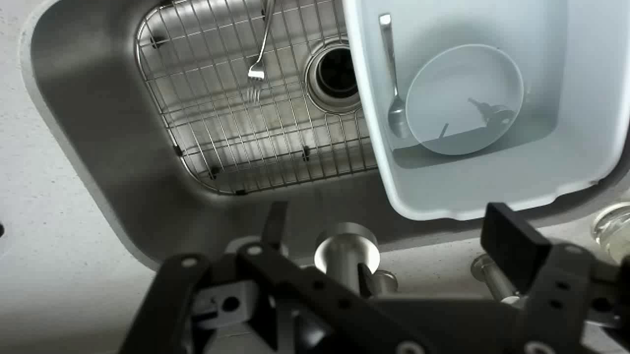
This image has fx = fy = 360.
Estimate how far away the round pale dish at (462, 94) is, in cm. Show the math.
True span ≈ 17.5 cm
Edge pixels: (438, 53), (489, 145)
Span in the image = √((489 − 438)² + (145 − 53)²) = 105 px
Depth = focal length × true span ÷ span in the image = 360 × 17.5 ÷ 105 = 60.0 cm
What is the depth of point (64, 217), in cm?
50.5
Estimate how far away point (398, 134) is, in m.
0.624
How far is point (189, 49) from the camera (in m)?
0.602
